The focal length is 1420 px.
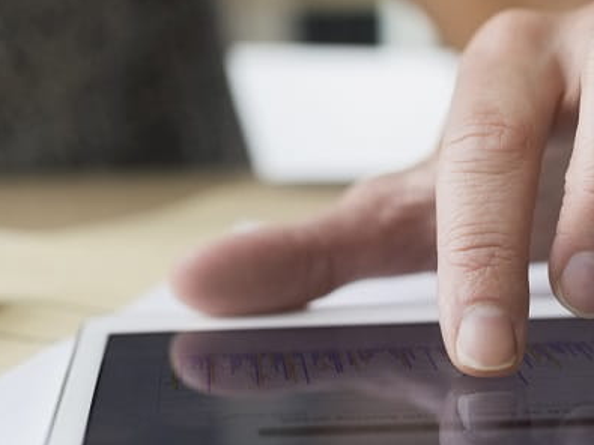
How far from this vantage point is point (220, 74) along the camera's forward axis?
100cm

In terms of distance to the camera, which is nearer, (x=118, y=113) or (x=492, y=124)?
(x=492, y=124)

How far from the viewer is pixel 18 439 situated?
349 mm

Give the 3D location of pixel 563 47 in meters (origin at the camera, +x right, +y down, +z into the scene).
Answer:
(0.08, -0.05, 0.46)

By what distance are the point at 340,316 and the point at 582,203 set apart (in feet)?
0.28

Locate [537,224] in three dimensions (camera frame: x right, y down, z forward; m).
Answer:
(0.08, 0.00, 0.52)

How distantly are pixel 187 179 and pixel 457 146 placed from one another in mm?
406

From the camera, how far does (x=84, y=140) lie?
0.90 metres

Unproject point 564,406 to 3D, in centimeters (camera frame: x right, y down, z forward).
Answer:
(6, 4, 34)

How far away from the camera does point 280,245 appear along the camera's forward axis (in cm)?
45

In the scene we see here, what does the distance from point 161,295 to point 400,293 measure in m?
0.09

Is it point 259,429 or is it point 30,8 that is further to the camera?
point 30,8

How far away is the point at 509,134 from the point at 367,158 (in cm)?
108

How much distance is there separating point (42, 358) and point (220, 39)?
1.96 feet

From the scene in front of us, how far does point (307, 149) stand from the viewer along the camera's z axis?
158 cm

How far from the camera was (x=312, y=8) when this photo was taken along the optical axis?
292 centimetres

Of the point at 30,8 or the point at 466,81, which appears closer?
the point at 466,81

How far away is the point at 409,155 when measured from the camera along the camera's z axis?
1.40 m

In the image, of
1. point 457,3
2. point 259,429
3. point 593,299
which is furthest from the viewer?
point 457,3

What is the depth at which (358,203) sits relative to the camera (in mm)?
489

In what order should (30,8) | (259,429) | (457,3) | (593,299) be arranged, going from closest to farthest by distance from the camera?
(259,429)
(593,299)
(457,3)
(30,8)

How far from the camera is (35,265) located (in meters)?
0.59

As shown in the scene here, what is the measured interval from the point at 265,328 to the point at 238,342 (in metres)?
0.02
